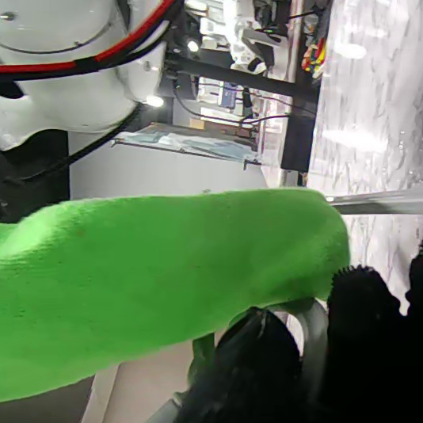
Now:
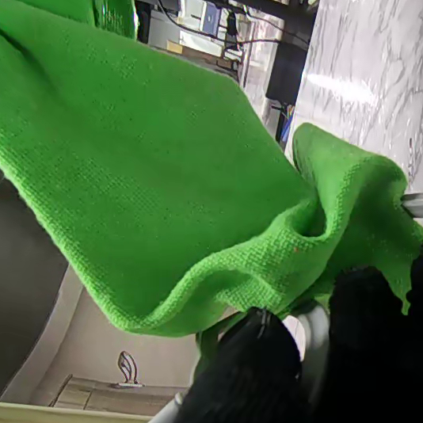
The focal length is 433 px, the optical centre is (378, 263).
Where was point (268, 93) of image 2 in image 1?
[284, 160]
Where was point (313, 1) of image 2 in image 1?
[317, 75]
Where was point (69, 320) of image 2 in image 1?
[101, 418]
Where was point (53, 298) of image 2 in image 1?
[85, 396]
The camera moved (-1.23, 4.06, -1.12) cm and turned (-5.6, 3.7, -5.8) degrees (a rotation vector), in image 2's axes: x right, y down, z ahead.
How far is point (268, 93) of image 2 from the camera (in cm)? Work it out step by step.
Same point in image 1: (284, 160)
Lens distortion: small
With the camera's turn undone = (284, 160) rotated by (5.6, -3.7, 5.8) degrees = (265, 101)
Disparity in y = 101 − 93 = 8 px, too small to triangulate
Estimated depth ≈ 125.7 cm
